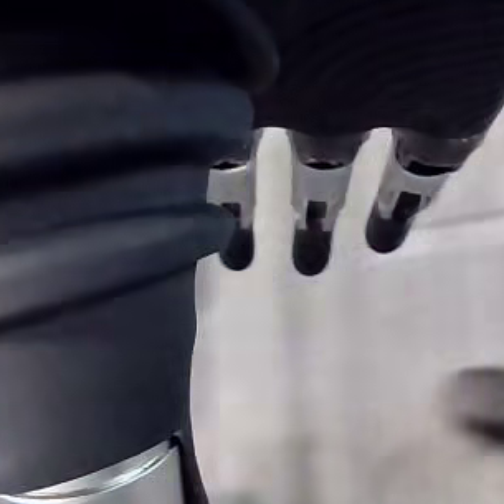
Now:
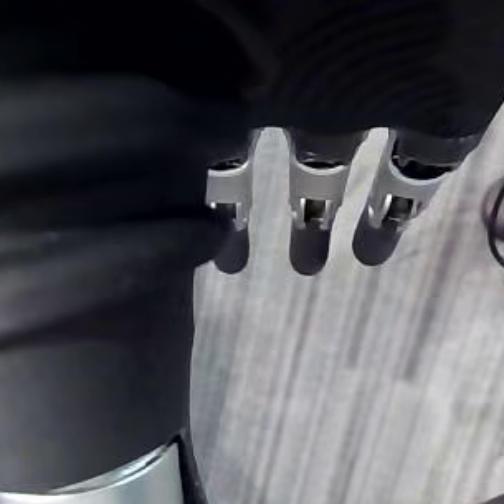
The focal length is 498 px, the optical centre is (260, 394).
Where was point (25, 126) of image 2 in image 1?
on the gripper
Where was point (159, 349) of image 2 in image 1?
on the gripper
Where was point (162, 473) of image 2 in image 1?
on the gripper
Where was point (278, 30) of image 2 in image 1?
on the gripper
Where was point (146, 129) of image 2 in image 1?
on the gripper
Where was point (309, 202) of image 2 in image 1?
on the gripper
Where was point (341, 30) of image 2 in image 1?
on the gripper
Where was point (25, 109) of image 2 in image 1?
on the gripper
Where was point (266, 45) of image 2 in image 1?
on the gripper
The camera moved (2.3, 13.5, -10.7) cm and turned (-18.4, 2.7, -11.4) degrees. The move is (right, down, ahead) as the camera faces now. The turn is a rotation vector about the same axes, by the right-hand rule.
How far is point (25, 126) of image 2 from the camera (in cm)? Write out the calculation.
Same point in image 1: it moves with the camera, so can't triangulate
Depth ≈ 4.2 cm
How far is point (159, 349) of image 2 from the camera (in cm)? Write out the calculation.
Same point in image 1: it moves with the camera, so can't triangulate
Depth ≈ 6.0 cm
